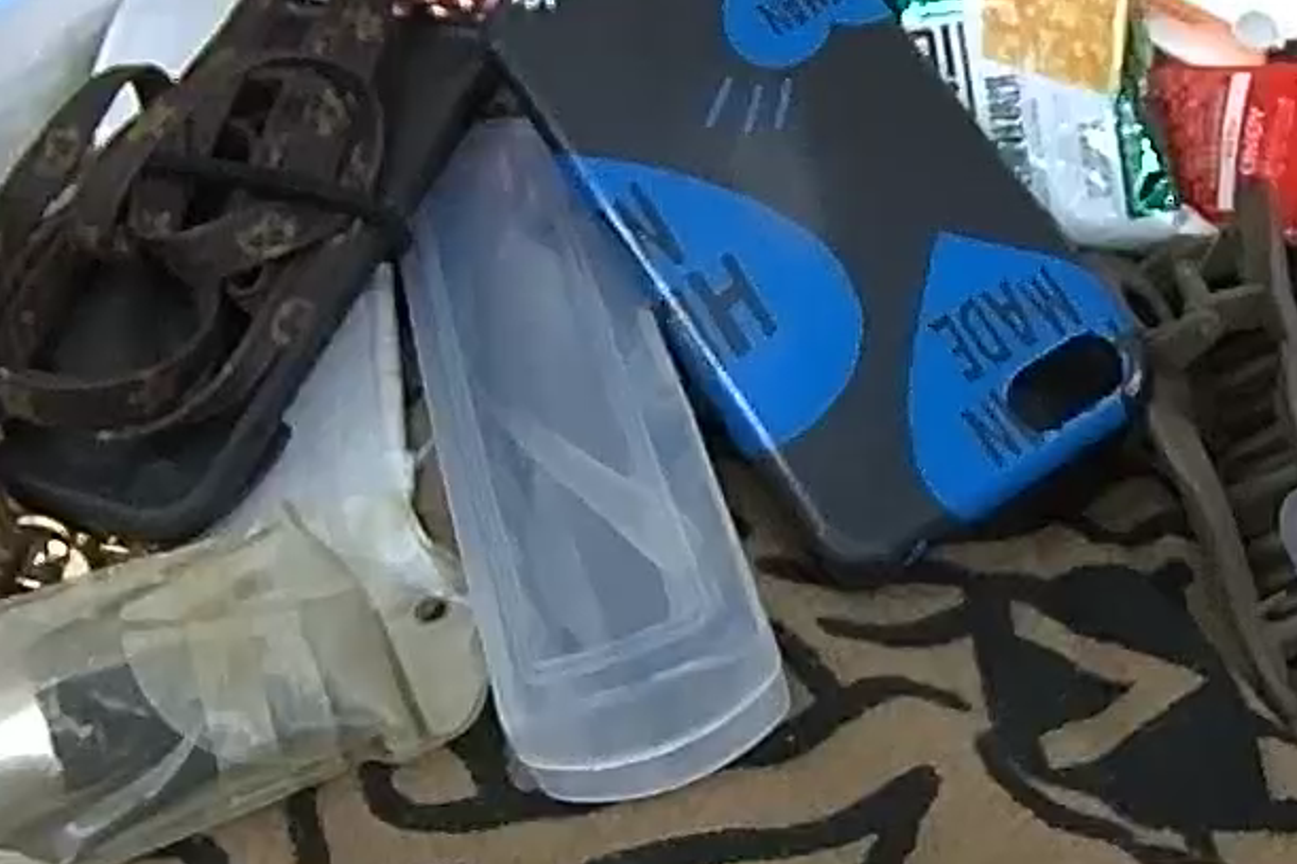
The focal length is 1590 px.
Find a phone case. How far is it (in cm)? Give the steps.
Pixel: (890, 330)
Opposite edges: (665, 317), (963, 110)
Apparent size = √((963 − 665)² + (317 − 110)²) = 363 px
Real size ≈ 6.7 cm
Depth = focal length × real size / apparent size = 1590 × 6.7 / 363 = 29.3 cm
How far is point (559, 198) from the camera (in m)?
0.302
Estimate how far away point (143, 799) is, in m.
0.224
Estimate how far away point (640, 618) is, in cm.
24.3
